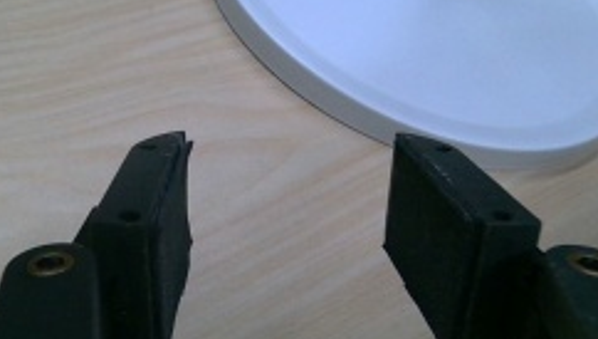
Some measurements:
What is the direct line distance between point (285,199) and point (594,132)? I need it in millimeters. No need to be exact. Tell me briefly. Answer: The Euclidean distance from point (285,199) to point (594,132) measures 132 millimetres.
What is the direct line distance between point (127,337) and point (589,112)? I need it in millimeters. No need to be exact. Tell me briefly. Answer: The Euclidean distance from point (127,337) to point (589,112) measures 214 millimetres.
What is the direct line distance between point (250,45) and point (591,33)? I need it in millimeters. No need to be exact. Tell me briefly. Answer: The Euclidean distance from point (250,45) to point (591,33) measures 169 millimetres.
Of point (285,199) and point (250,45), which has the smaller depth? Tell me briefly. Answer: Between point (285,199) and point (250,45), the one more in the foreground is point (285,199).
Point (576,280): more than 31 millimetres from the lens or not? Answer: yep
